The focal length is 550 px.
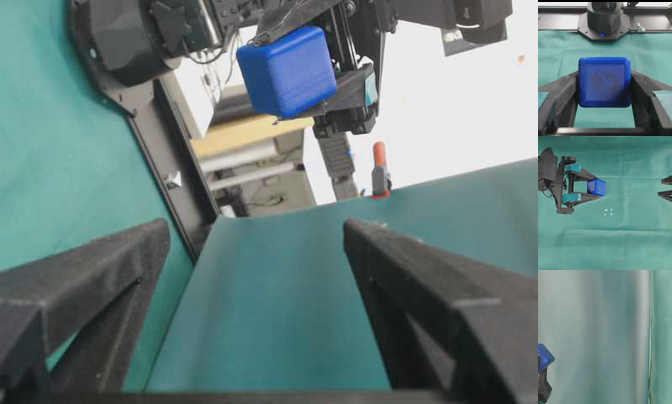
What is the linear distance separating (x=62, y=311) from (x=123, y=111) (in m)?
0.686

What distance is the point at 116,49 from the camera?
0.677 meters

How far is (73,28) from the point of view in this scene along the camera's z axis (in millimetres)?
636

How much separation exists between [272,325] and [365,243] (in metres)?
0.580

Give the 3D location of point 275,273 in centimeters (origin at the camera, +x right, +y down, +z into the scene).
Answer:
(1.5, 9.1, 79.6)

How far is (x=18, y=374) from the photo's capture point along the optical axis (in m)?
0.079

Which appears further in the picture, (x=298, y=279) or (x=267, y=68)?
(x=298, y=279)

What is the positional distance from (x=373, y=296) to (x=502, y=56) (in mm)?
2410

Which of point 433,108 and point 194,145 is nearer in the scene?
point 194,145

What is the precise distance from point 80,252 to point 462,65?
2.419m

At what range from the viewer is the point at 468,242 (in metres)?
0.731

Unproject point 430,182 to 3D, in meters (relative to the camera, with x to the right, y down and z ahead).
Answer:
(0.270, -0.046, 0.894)

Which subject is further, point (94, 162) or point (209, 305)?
point (209, 305)

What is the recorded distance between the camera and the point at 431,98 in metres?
2.354

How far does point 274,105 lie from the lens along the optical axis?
0.302 meters

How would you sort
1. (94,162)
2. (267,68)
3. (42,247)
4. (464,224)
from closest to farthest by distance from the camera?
(267,68)
(42,247)
(94,162)
(464,224)

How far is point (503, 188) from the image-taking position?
0.813m

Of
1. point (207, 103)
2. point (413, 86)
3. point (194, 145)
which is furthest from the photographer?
point (413, 86)

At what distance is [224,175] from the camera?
227.9 cm

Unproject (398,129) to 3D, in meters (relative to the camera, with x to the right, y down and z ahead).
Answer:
(0.590, -0.357, 2.426)

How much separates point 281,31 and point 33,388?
250 millimetres

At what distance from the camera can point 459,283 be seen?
0.097 metres

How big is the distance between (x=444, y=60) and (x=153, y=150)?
1828 millimetres
